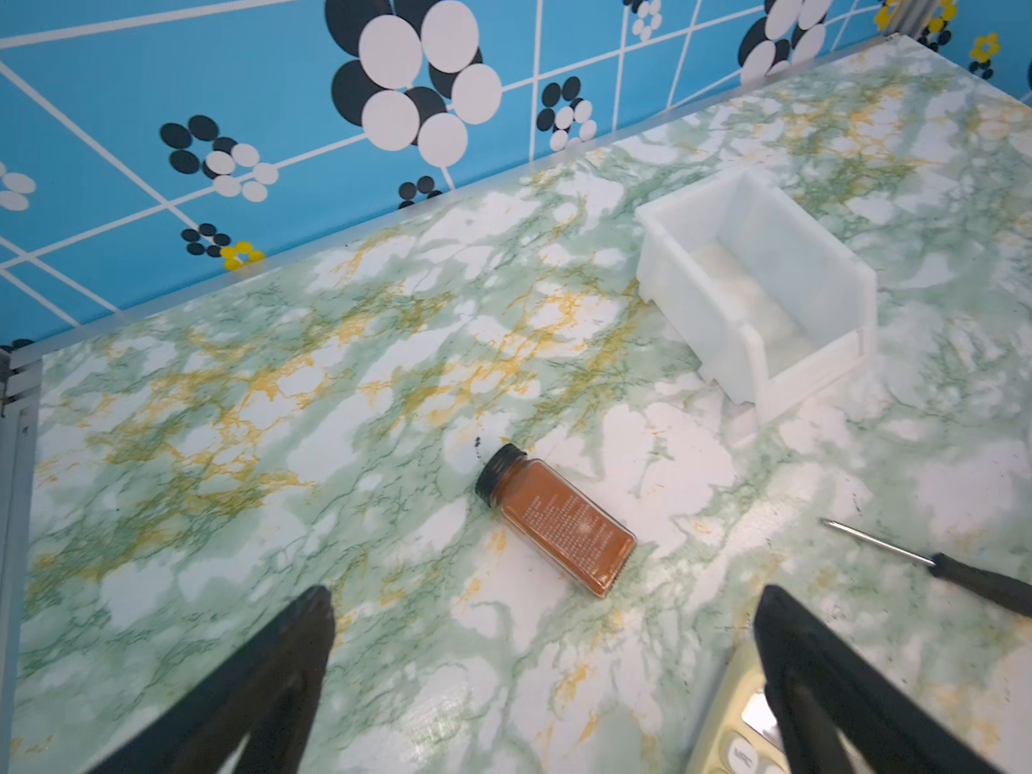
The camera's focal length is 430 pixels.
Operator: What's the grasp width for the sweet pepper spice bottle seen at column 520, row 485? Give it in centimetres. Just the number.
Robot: 4.1
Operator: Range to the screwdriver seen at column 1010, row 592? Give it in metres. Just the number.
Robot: 0.282
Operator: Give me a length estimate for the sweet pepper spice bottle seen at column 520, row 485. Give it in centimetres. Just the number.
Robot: 10.4
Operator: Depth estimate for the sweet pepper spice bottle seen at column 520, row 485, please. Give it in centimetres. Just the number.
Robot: 28.5
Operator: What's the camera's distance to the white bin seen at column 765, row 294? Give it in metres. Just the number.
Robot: 0.409
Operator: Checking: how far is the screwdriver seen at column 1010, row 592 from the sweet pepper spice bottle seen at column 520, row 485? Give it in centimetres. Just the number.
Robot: 32.5
